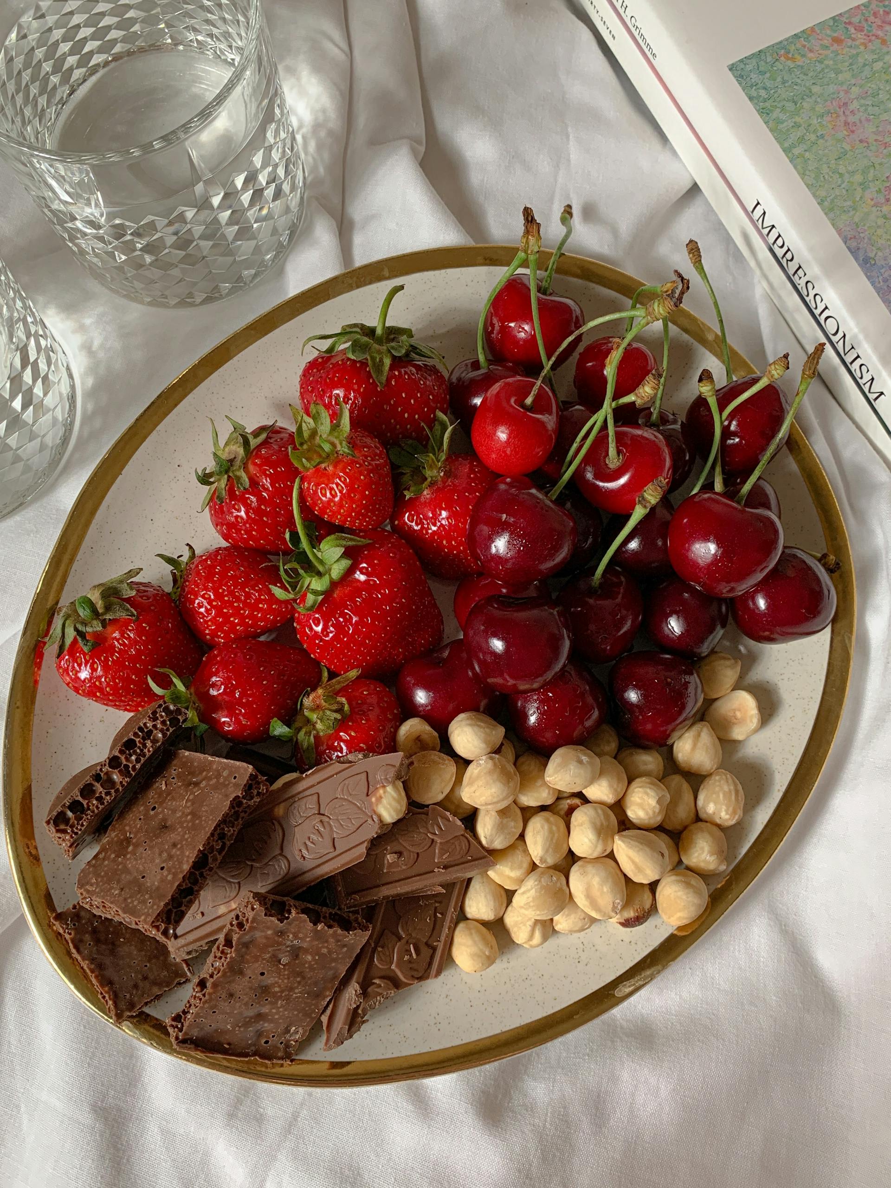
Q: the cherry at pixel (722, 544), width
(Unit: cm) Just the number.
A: 2.6
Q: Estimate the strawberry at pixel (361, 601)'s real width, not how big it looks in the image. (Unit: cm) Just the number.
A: 3.5
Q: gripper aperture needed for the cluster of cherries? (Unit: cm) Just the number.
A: 8.7
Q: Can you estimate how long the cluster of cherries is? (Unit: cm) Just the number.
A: 12.8
